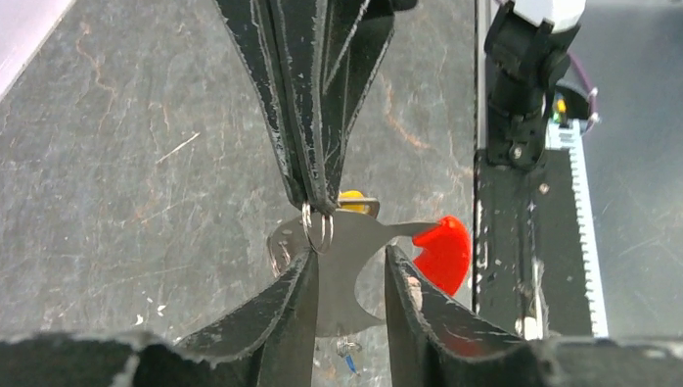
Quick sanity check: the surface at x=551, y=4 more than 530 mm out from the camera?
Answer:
No.
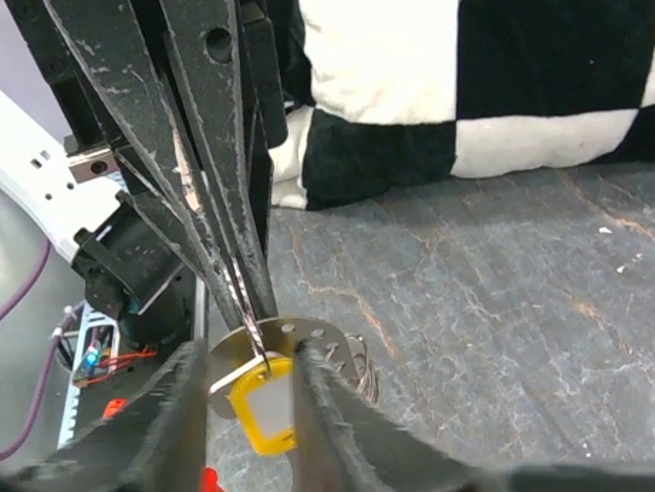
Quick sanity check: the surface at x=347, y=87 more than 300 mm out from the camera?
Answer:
Yes.
